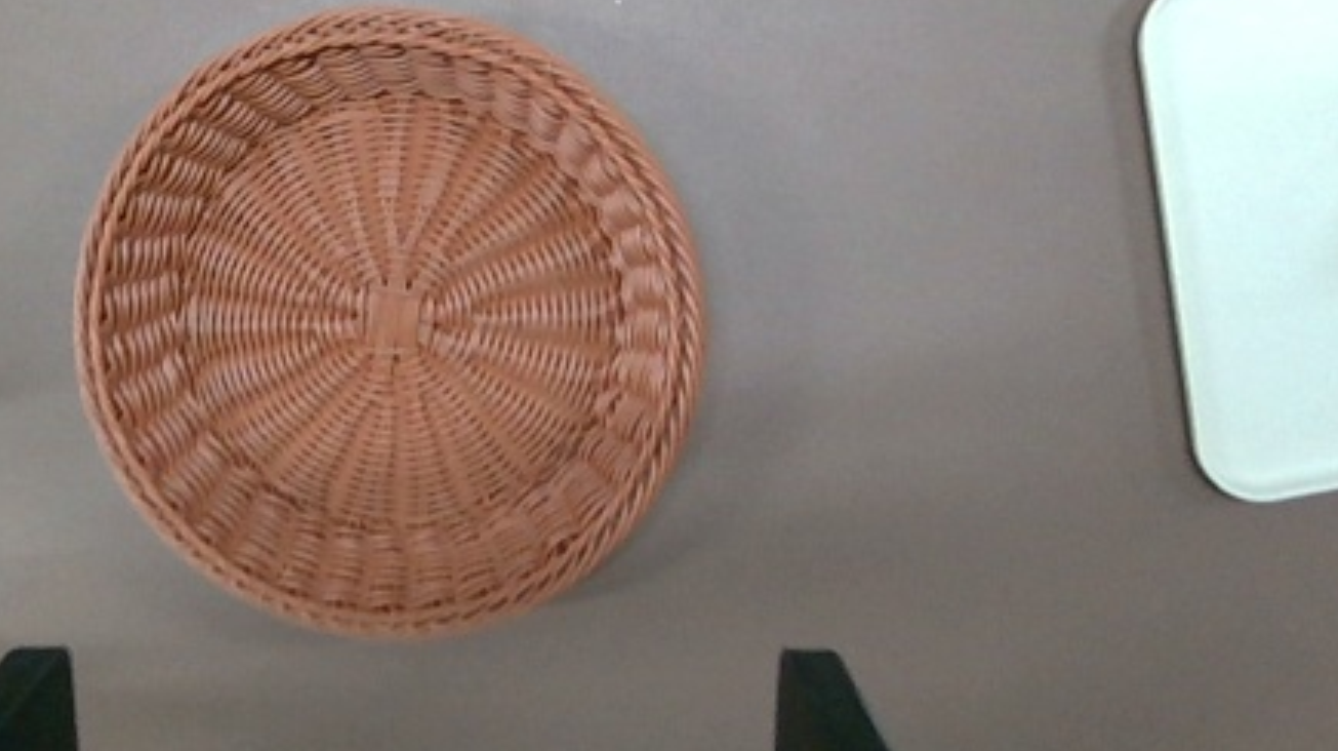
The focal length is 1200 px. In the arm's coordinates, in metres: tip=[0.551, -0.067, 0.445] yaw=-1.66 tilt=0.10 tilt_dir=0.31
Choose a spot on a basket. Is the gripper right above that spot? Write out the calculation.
Basket: pixel (389, 318)
Spot straight below the gripper: (531, 332)
Offset right in the picture: about -0.071 m
Offset up in the picture: about 0.008 m
Picture right, in the arm's axes = (cos(yaw), sin(yaw)) = (cos(-1.66), sin(-1.66)) = (-0.089, -0.996)
Picture up, in the arm's axes = (-sin(yaw), cos(yaw)) = (0.996, -0.089)
Move = offset right * picture right + offset up * picture up = -0.071 * (-0.089, -0.996) + 0.008 * (0.996, -0.089) = (0.014, 0.070) m
New position = tip + move = (0.551, -0.067) + (0.014, 0.070) = (0.565, 0.003) m
Distance to move = sqrt(0.014^2 + 0.070^2) = 0.071 m
Lined up (within 0.02 m)? 0.071 >= 0.02, so no
